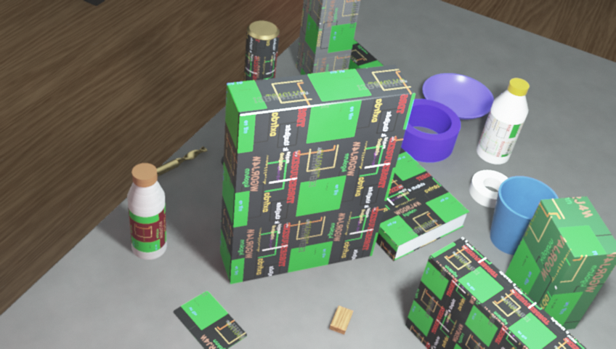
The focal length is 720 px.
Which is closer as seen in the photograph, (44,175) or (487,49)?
(487,49)

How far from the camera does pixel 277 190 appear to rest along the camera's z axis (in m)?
0.846

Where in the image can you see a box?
(309,168)

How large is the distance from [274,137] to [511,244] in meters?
0.426

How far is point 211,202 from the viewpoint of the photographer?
1048mm

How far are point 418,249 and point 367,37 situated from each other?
1.791 feet

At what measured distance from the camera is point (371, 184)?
0.897 meters

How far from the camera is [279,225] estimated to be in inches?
35.17

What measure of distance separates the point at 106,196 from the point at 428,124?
3.421ft

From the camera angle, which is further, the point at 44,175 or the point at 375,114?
the point at 44,175

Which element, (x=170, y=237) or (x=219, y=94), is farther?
(x=219, y=94)

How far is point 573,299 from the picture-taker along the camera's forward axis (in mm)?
898

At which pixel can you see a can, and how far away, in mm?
[261, 51], 1152 mm

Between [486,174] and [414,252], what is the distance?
0.670ft

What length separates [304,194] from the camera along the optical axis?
868 mm

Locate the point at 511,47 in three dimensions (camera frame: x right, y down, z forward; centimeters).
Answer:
(41.3, -25.7, 144.9)

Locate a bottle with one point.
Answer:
(147, 213)

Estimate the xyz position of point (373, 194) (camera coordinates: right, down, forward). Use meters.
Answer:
(0.084, 0.025, 0.912)

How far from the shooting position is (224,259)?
95.5cm

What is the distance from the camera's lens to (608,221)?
111.2 centimetres
